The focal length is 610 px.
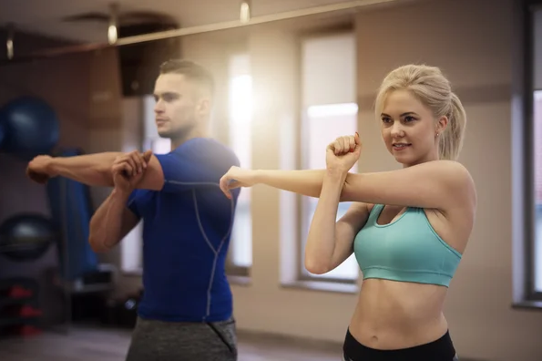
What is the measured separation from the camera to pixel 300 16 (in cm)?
289

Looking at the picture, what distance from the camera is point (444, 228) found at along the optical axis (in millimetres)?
1376

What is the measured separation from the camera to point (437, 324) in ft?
4.65

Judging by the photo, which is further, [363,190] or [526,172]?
[526,172]

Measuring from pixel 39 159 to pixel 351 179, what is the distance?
1164 millimetres

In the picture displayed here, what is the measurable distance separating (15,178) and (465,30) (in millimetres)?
4018

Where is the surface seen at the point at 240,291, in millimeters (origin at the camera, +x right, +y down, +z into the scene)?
(-252, 927, 5100)

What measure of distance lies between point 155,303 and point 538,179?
103 inches

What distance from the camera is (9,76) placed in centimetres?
541

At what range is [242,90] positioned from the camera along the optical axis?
196 inches

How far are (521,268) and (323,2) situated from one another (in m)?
2.15

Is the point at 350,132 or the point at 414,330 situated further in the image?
the point at 350,132

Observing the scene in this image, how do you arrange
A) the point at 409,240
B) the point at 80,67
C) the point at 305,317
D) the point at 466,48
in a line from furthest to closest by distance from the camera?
the point at 80,67 → the point at 305,317 → the point at 466,48 → the point at 409,240

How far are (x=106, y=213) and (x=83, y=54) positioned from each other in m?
4.29

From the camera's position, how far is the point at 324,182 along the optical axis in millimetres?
1432

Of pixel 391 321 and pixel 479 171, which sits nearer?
pixel 391 321

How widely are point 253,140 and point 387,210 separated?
3497 mm

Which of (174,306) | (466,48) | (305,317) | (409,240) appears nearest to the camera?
(409,240)

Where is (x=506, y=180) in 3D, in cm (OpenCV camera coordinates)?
(143, 0, 370)

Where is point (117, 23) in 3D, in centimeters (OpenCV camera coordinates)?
(-125, -128, 495)

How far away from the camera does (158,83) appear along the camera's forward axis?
220 centimetres

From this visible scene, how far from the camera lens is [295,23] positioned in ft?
14.6

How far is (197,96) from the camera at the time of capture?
2186mm
